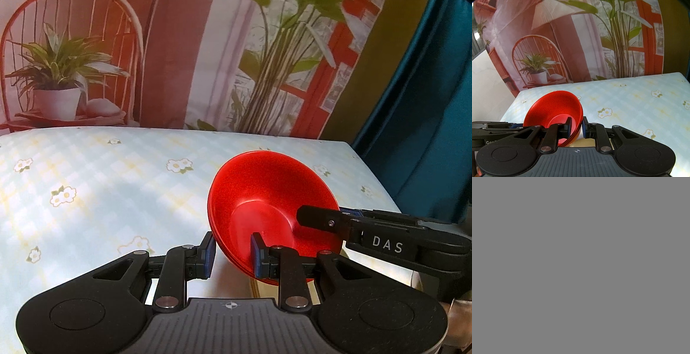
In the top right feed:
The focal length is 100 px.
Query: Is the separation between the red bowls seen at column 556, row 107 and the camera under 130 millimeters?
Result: no
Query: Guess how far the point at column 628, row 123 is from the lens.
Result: 246 millimeters
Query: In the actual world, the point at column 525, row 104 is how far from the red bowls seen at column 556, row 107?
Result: 373 millimeters
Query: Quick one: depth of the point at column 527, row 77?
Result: 674 millimeters
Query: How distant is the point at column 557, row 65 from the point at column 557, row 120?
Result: 413 millimeters
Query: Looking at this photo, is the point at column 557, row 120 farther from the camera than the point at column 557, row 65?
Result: no
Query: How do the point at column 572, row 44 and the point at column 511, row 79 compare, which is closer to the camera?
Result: the point at column 572, row 44
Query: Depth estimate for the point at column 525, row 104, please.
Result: 494 millimeters
